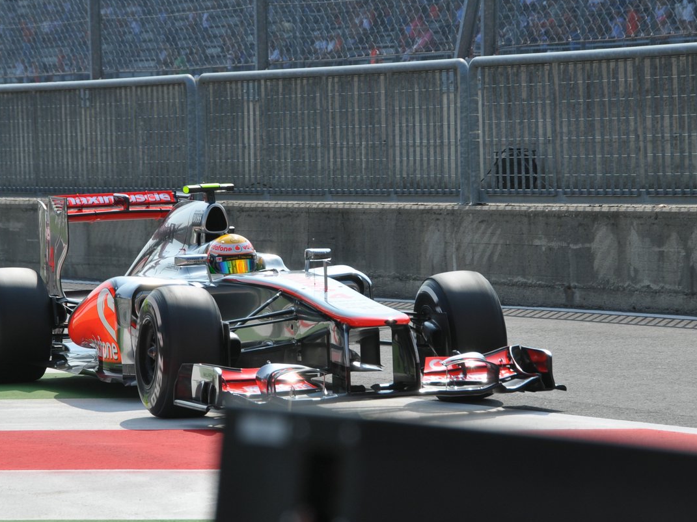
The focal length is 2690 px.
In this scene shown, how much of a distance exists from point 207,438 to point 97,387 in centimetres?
383

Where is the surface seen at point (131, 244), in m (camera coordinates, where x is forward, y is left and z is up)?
(27.11, 2.19, 0.17)

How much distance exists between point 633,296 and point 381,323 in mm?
8009

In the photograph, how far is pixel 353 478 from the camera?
9.32ft

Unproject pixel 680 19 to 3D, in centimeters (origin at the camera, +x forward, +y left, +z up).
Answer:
(2406, -297, 217)

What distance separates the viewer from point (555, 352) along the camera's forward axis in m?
17.0

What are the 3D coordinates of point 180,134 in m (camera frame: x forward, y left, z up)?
(27.18, 1.70, 1.28)

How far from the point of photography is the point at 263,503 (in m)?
2.89

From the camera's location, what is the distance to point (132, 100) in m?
28.2

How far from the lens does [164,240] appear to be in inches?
614

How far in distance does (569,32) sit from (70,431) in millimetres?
13022

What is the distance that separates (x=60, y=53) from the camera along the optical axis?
32.7 meters

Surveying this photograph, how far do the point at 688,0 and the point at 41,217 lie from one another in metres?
8.35

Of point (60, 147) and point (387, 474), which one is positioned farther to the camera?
point (60, 147)

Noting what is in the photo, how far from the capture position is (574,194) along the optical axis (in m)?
21.5

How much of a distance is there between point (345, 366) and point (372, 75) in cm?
1184

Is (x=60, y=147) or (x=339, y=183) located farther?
(x=60, y=147)

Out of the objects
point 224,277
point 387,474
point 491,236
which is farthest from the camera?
point 491,236

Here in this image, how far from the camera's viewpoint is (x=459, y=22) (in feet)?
86.6

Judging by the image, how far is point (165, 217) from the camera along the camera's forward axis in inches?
657

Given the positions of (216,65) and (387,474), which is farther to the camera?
(216,65)

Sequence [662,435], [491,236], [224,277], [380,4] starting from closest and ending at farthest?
1. [662,435]
2. [224,277]
3. [491,236]
4. [380,4]

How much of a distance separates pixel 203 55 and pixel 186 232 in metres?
15.6
